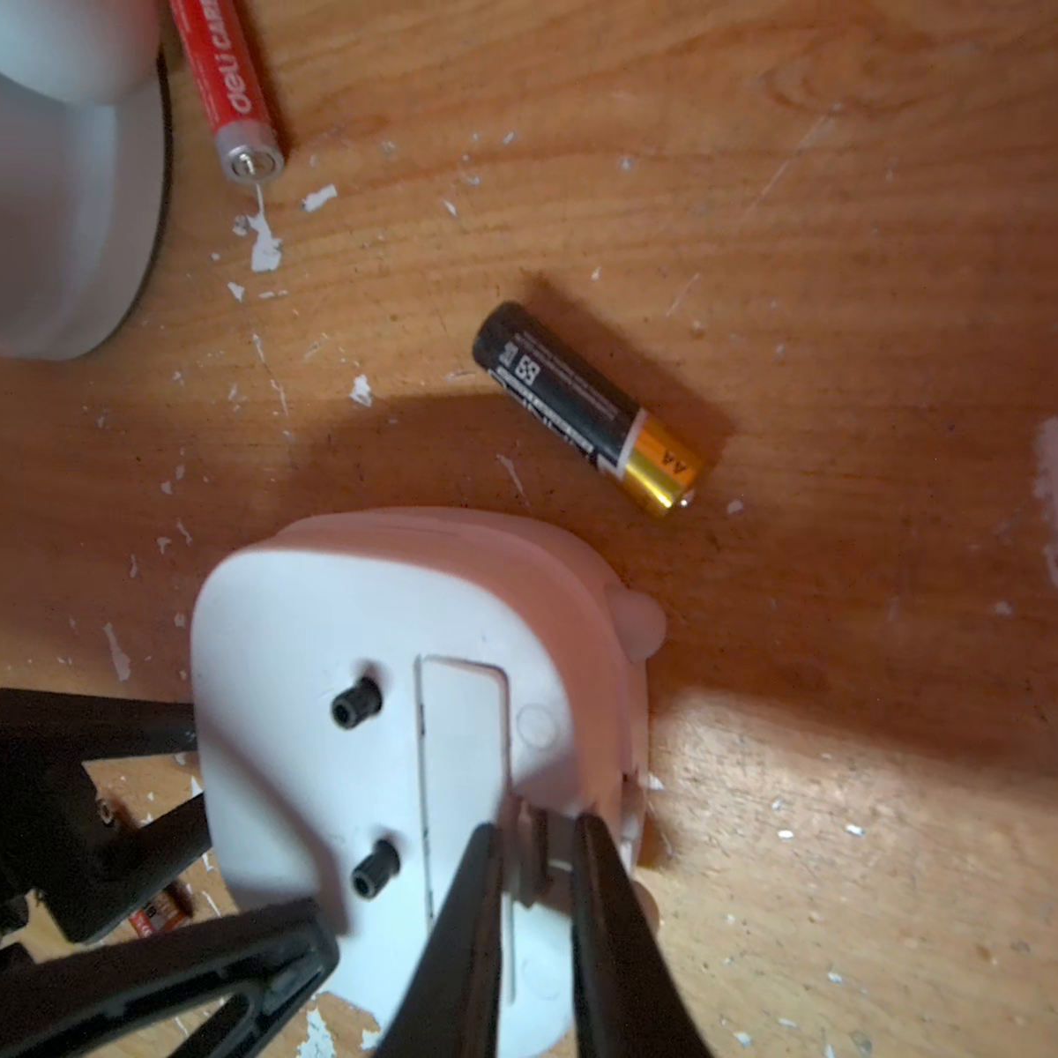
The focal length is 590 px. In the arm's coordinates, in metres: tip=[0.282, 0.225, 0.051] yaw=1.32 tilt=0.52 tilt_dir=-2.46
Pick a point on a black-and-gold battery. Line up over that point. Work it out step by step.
Black-and-gold battery: at (569, 394)
Spot straight below the gripper: (545, 854)
Gap right in the picture ≈ -0.007 m (measured in the arm's xy plane; from this camera angle, the point appears right of the landing spot)
Gap up in the picture ≈ 0.068 m
Picture right, in the arm's axes = (cos(yaw), sin(yaw)) = (cos(1.32), sin(1.32)) = (0.248, 0.969)
Picture up, in the arm's axes = (-sin(yaw), cos(yaw)) = (-0.969, 0.248)
Move = gap right × picture right + gap up × picture up = -0.007 × (0.248, 0.969) + 0.068 × (-0.969, 0.248) = (-0.068, 0.010) m
Target = tip + move = (0.282, 0.225) + (-0.068, 0.010) = (0.214, 0.235) m
Length of the move = √((-0.068)² + 0.010²) = 0.069 m
Lined up already (within 0.02 m)? 0.069 ≥ 0.02, so no
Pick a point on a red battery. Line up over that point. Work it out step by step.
Red battery: at (216, 46)
Spot straight below the gripper: (545, 854)
Gap right in the picture ≈ -0.092 m
Gap up in the picture ≈ 0.139 m
Picture right, in the arm's axes = (cos(yaw), sin(yaw)) = (cos(1.32), sin(1.32)) = (0.248, 0.969)
Picture up, in the arm's axes = (-sin(yaw), cos(yaw)) = (-0.969, 0.248)
Move = gap right × picture right + gap up × picture up = -0.092 × (0.248, 0.969) + 0.139 × (-0.969, 0.248) = (-0.158, -0.055) m
Target = tip + move = (0.282, 0.225) + (-0.158, -0.055) = (0.124, 0.170) m
Length of the move = √((-0.158)² + (-0.055)²) = 0.167 m
Lined up already (within 0.02 m)? 0.167 ≥ 0.02, so no
